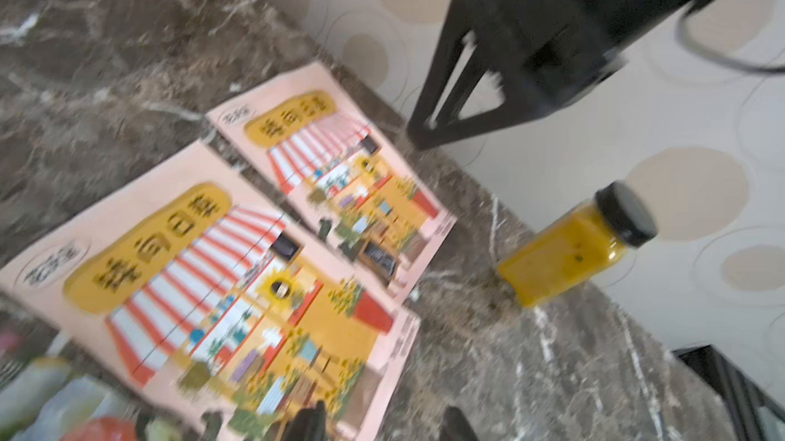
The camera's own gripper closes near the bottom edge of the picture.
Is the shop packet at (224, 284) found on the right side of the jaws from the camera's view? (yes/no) no
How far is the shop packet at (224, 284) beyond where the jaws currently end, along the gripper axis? 9.5 cm
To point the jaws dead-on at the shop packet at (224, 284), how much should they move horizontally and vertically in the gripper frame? 7.9 cm to the left and 3.0 cm down
